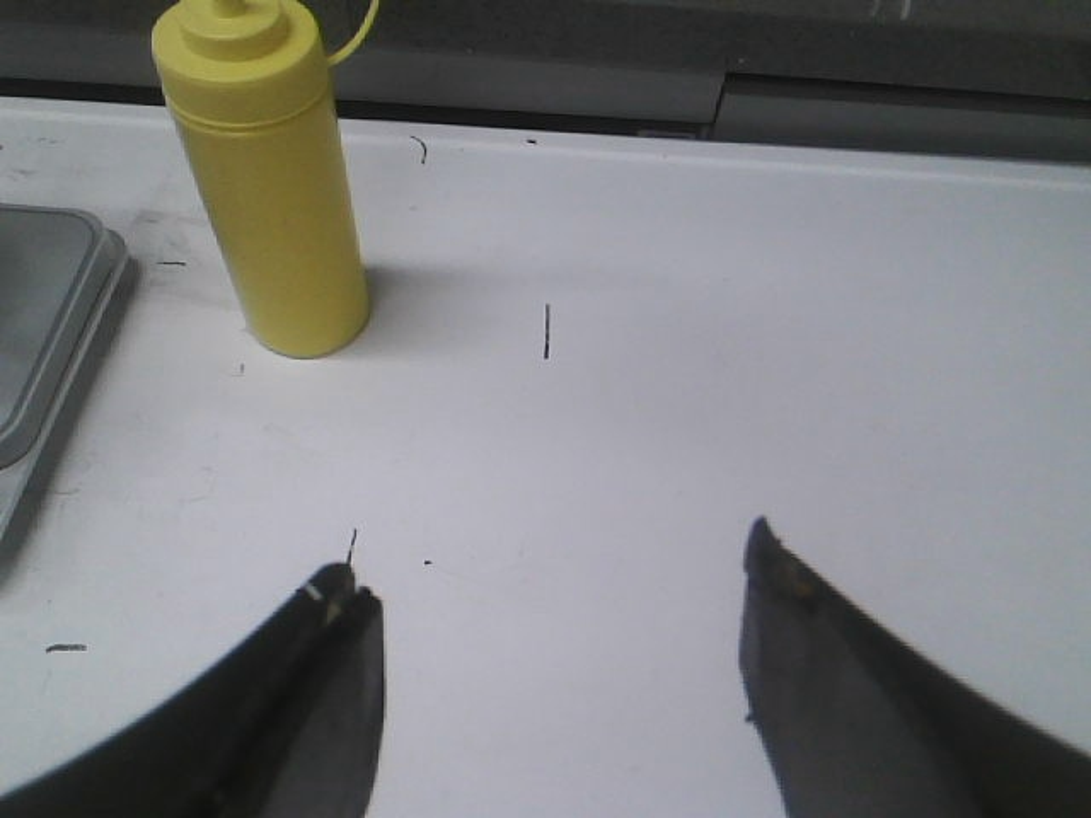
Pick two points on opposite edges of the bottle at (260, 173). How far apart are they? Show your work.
True size ≈ 5.9 cm
Edge pixels: (202, 195), (340, 145)
Size in pixels = √((340 − 202)² + (195 − 145)²) = 147 px
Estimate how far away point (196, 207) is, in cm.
48.7
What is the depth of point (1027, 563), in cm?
38.6
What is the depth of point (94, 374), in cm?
41.7
